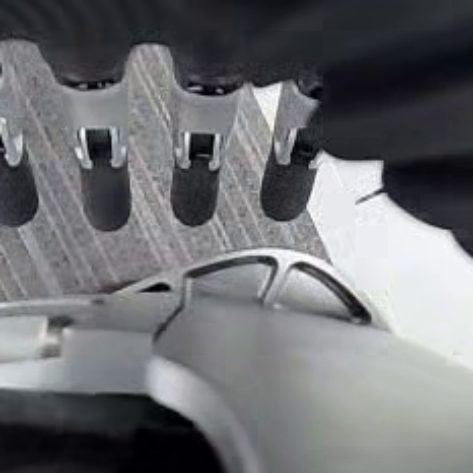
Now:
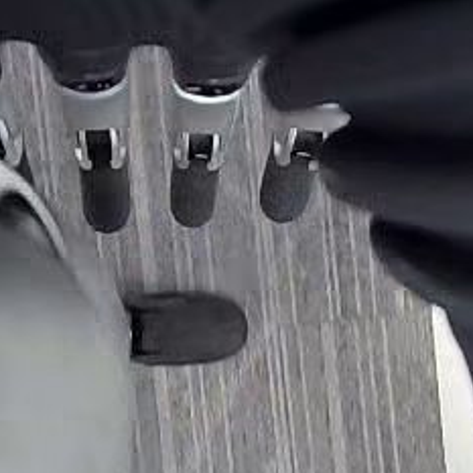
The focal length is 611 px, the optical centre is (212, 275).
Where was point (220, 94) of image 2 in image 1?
on the gripper
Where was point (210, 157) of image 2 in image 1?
on the gripper
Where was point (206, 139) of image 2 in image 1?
on the gripper
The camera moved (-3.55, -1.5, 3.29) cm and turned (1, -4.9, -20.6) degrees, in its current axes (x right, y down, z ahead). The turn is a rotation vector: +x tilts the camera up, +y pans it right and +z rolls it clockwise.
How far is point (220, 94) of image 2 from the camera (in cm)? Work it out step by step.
In image 1: it moves with the camera, so can't triangulate
Depth ≈ 14.7 cm
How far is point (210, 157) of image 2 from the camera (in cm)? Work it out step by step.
In image 1: it moves with the camera, so can't triangulate
Depth ≈ 18.3 cm
